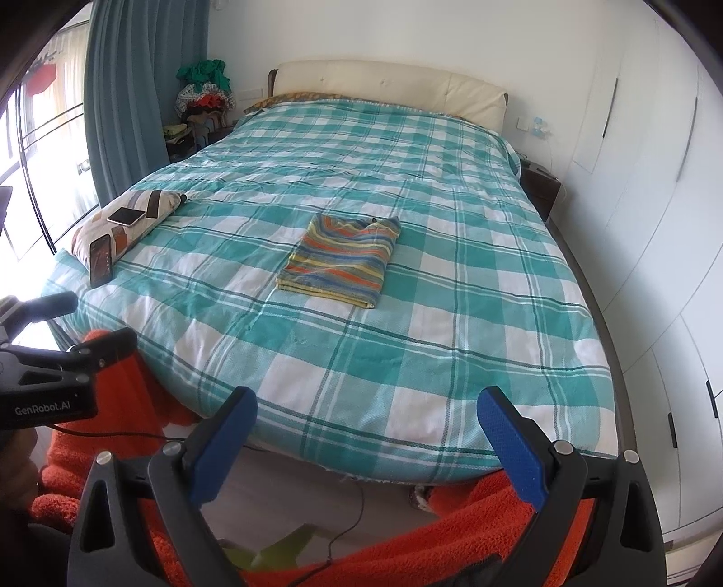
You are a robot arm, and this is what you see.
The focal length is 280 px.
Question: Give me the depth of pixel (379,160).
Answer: about 108.2 centimeters

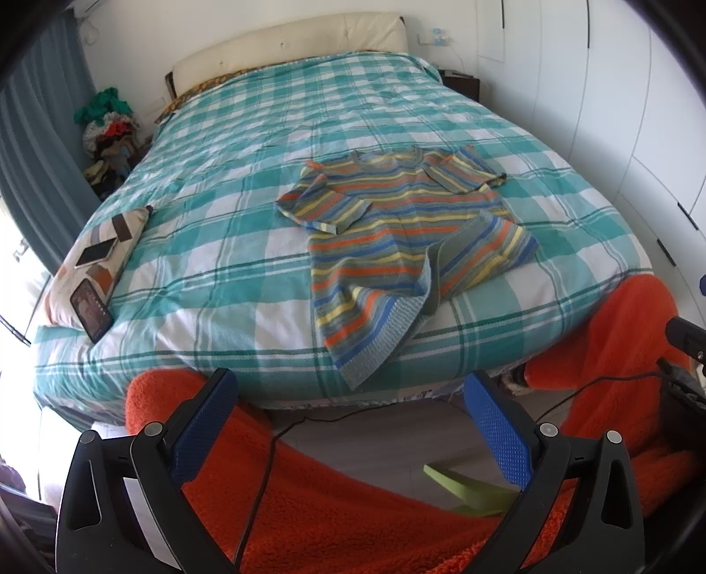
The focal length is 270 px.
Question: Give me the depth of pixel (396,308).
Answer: about 28.5 centimeters

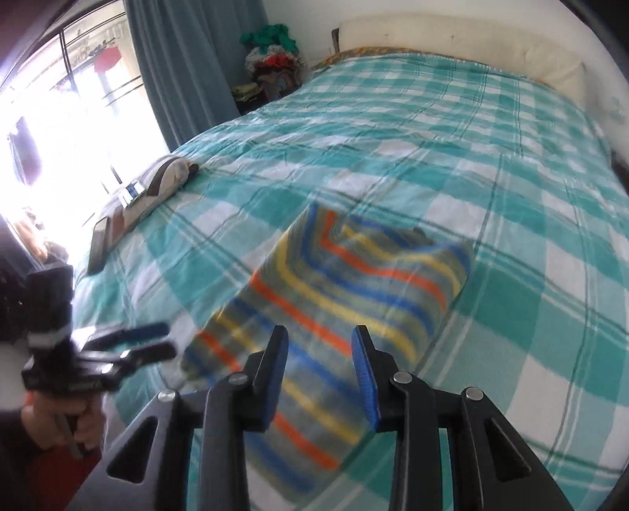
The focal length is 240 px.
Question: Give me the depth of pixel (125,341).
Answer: about 19.4 centimeters

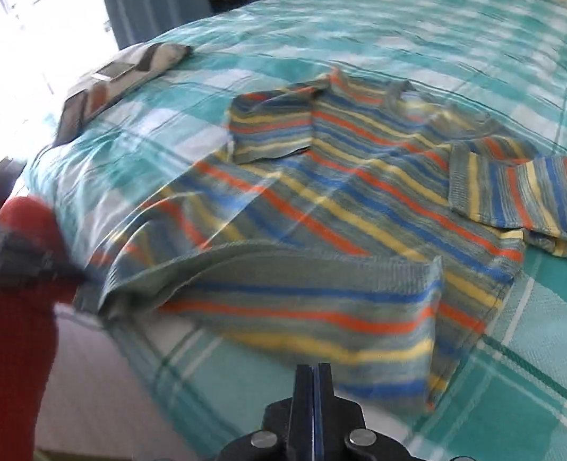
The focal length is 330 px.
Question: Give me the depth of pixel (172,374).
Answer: about 22.1 centimeters

